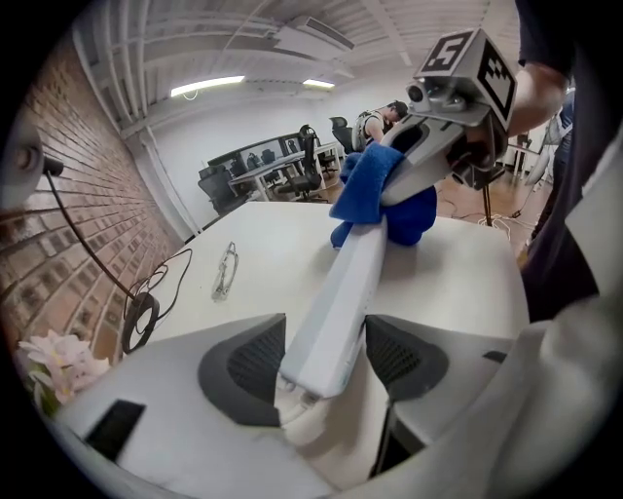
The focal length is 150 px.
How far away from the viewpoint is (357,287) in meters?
0.094

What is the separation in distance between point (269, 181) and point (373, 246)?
3844 mm

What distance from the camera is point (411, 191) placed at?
0.117m

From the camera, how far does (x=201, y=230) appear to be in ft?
8.837

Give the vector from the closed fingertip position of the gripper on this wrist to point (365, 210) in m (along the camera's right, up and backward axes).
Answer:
(0.030, 0.084, -0.020)

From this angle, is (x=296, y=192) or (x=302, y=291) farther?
(x=296, y=192)

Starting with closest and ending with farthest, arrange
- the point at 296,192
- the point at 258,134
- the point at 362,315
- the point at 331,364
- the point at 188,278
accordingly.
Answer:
the point at 331,364 < the point at 362,315 < the point at 188,278 < the point at 296,192 < the point at 258,134

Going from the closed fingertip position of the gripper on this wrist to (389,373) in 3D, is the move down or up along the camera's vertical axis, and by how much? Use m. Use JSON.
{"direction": "down", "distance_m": 0.018}

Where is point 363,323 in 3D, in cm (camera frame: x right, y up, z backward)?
(2.8, -5.7, -9.4)

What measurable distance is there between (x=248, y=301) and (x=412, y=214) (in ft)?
0.744

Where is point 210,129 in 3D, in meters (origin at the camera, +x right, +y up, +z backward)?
(-2.516, 2.530, -2.274)

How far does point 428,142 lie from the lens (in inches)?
3.65

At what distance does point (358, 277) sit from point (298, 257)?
0.143 m

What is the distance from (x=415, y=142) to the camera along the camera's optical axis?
126 mm

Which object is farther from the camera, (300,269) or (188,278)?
(188,278)

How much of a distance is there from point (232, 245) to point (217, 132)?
12.959ft

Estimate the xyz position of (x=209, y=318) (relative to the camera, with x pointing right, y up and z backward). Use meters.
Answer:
(-0.165, -0.109, -0.167)

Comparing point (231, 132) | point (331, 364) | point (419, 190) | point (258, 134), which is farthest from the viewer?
point (258, 134)

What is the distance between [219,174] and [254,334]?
10.452ft

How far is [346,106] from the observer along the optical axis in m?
3.505

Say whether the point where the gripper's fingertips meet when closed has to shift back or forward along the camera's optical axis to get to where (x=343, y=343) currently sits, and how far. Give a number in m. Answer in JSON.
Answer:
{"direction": "back", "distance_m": 0.039}

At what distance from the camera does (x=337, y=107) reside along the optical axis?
3.599m

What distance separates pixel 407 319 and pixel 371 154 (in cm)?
15.2

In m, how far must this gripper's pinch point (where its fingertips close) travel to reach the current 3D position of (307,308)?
0.056

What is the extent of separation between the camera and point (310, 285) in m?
0.180

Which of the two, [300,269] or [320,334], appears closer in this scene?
[320,334]

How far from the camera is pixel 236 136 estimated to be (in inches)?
108.50
